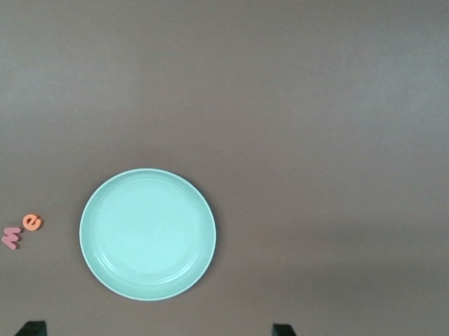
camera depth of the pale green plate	577 millimeters
